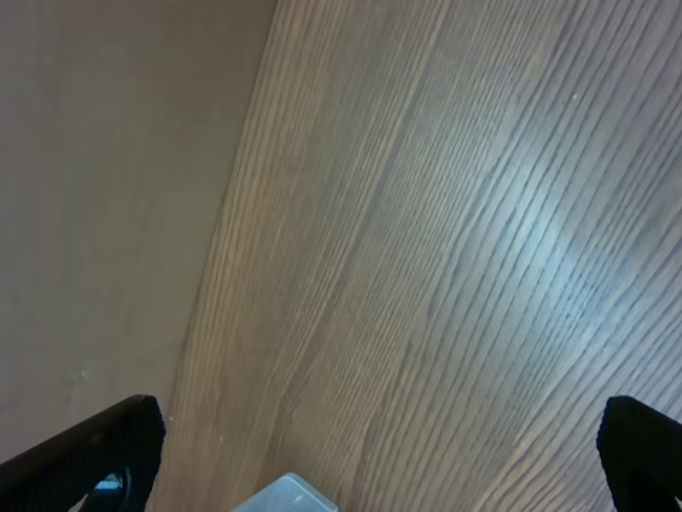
Depth check: which is nearer the camera, point (162, 169) or point (149, 451)?
point (149, 451)

Looking at this photo, what's the depth of point (142, 239), in m? Leave out the unit.
0.455

Give the depth of point (577, 270) relative to the camera. [m] Leave out the unit.
0.333

Identify whichever of point (270, 488) and point (640, 37) lies farther from the camera.
point (270, 488)

Is point (674, 185) nearer than 0.2 m to the camera or not? True or false?
False.

